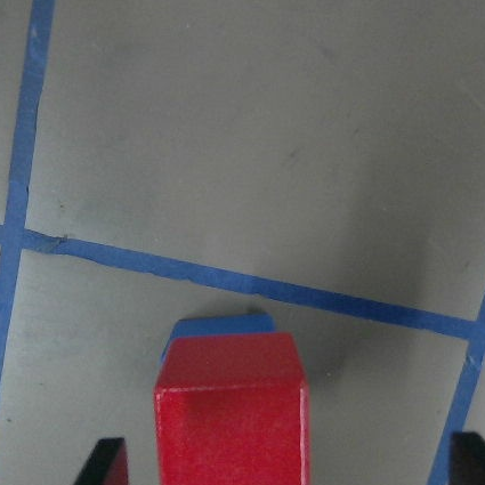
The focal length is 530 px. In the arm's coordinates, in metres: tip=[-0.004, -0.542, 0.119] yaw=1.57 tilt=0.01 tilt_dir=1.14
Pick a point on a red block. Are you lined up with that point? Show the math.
Red block: at (232, 393)
Spot straight below the gripper: (282, 434)
Gap right in the image ≈ -0.016 m
Gap up in the image ≈ 0.014 m
Image right, in the arm's axes = (cos(yaw), sin(yaw)) = (cos(1.57), sin(1.57)) = (0.001, 1.000)
Image up, in the arm's axes = (-sin(yaw), cos(yaw)) = (-1.000, 0.001)
Move = gap right * image right + gap up * image up = -0.016 * (0.001, 1.000) + 0.014 * (-1.000, 0.001) = (-0.014, -0.016) m
New position = tip + move = (-0.004, -0.542) + (-0.014, -0.016) = (-0.018, -0.558) m
Distance to move = sqrt((-0.014)^2 + (-0.016)^2) = 0.021 m
Lined up (within 0.02 m)? 0.021 >= 0.02, so no
